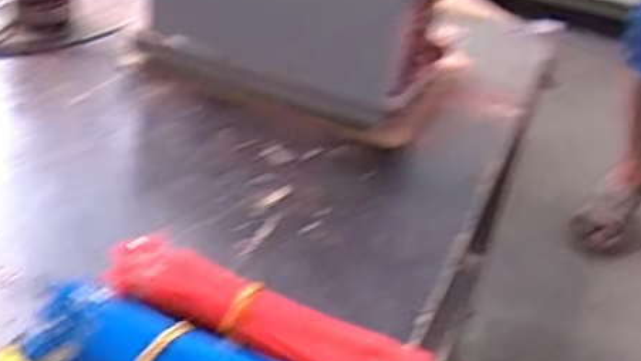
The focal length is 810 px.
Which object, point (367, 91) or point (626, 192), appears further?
point (626, 192)

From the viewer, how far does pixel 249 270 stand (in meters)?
0.648

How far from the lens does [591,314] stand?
153.9 centimetres

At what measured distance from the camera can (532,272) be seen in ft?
5.198

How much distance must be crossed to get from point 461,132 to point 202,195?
319mm

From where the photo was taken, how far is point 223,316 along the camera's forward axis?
1.878 feet

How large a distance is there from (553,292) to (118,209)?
1042mm

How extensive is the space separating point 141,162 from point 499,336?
99.8 centimetres

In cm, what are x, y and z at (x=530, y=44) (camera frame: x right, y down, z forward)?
(26.6, -17.4, 107.7)

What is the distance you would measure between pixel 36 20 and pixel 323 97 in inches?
15.60

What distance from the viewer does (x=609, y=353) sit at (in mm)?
1515

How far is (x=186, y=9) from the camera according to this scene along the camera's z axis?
0.870m

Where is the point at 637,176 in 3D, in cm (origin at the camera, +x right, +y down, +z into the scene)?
(68.3, -0.8, 185.9)

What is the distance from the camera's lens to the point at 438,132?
898 mm

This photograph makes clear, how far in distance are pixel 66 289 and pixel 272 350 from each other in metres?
0.148

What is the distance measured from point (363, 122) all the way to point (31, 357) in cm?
44.1

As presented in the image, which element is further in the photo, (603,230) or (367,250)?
(603,230)

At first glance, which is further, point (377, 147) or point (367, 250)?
point (377, 147)

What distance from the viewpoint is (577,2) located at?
2.486 metres

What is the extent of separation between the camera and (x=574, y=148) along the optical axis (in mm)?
2127

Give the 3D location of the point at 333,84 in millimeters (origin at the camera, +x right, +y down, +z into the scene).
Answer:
(11, -99, 836)

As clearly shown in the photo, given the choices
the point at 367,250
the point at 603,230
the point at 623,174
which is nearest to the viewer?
the point at 367,250

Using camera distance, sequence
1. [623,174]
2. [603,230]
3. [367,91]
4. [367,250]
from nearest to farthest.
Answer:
[367,250]
[367,91]
[603,230]
[623,174]
